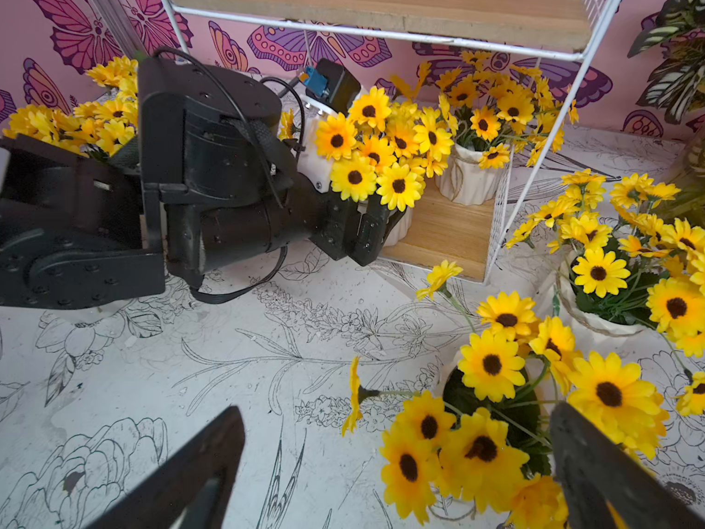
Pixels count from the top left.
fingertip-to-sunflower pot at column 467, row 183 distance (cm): 34.3
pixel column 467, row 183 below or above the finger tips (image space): above
